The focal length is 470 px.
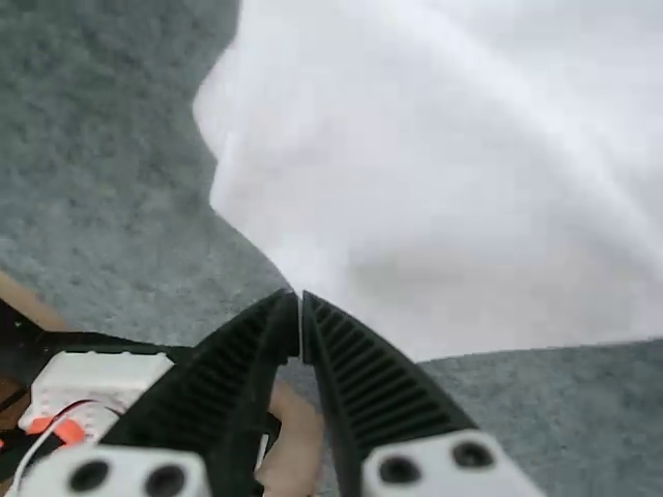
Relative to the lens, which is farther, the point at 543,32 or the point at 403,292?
the point at 403,292

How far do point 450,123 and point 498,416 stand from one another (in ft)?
0.39

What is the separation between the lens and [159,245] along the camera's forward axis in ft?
0.50

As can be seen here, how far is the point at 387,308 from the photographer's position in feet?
0.51

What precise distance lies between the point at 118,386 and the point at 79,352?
27 mm

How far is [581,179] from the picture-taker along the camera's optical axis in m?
0.12

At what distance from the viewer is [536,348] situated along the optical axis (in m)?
0.15

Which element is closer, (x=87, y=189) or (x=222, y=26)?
(x=222, y=26)

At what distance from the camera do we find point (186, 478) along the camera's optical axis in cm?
7.2

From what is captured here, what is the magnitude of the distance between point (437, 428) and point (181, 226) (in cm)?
9.9

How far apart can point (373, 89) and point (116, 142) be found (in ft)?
0.24

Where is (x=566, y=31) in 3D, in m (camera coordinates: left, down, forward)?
(-0.050, -0.044, 0.098)

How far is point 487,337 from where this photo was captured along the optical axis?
0.510 ft

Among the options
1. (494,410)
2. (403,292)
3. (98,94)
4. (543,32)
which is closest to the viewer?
(543,32)

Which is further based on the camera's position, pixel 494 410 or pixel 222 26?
pixel 494 410

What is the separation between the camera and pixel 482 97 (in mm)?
110

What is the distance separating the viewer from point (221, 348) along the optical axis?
10.5 centimetres

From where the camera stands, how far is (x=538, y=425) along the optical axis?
179mm

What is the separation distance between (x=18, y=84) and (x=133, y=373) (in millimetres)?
105

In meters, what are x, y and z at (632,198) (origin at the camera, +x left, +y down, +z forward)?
(-0.077, -0.011, 0.119)

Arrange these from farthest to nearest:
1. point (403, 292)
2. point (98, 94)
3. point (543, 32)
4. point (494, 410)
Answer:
point (494, 410)
point (403, 292)
point (98, 94)
point (543, 32)

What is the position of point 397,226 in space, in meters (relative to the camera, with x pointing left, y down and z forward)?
(-0.020, -0.005, 0.135)

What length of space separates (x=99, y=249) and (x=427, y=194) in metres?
0.11
